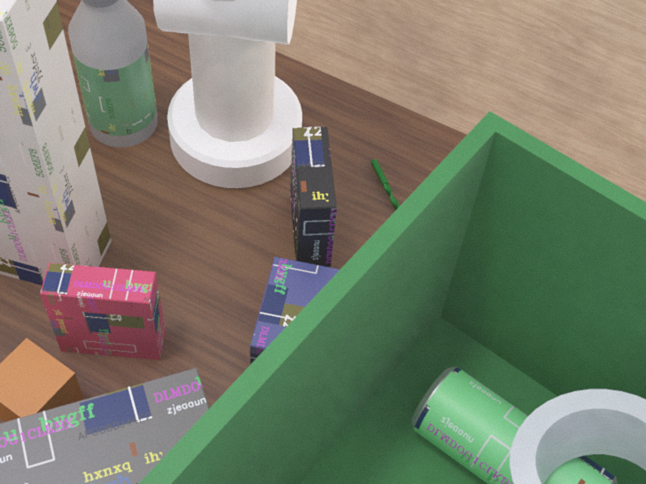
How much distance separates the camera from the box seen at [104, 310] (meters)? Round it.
0.67
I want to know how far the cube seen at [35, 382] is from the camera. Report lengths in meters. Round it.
0.66
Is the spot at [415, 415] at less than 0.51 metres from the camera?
No
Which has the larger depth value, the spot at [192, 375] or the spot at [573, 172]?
spot at [192, 375]
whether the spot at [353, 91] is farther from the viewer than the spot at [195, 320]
Yes
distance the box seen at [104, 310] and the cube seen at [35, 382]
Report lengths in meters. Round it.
0.07
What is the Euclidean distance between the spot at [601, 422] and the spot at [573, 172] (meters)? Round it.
0.16
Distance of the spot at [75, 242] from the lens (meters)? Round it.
0.70
